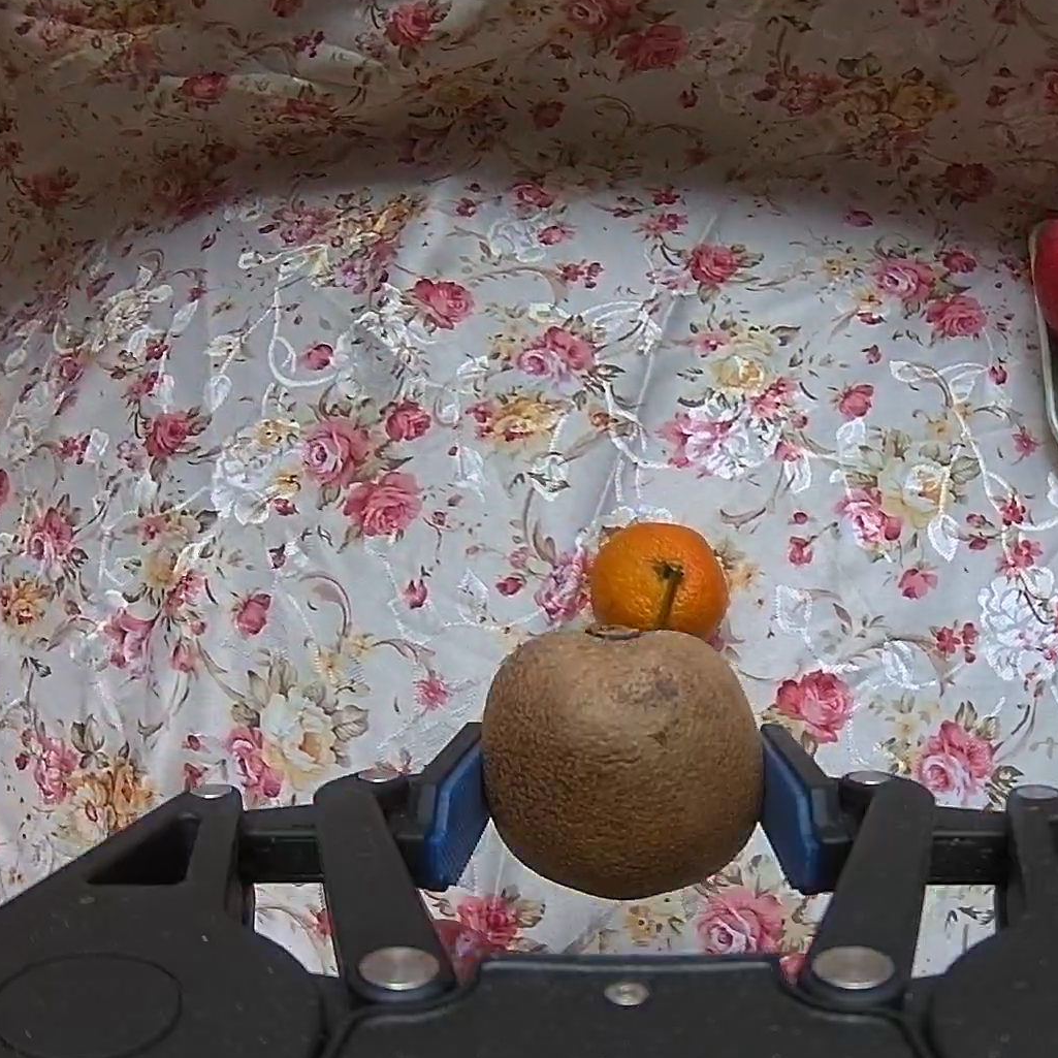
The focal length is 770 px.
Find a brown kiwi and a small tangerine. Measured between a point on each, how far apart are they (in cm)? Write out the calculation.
Brown kiwi: at (622, 767), depth ~ 11.6 cm
Small tangerine: at (659, 580), depth ~ 22.8 cm
Offset in the image plane ~ 2.8 cm
Depth offset = 22.8 - 11.6 = 11.2 cm
Total distance = sqrt(offset in the image plane**2 + depth offset**2) = sqrt(2.8**2 + 11.2**2) = 11.5 cm
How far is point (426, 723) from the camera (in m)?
0.24
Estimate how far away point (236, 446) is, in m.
0.28
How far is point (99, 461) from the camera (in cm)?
27.3
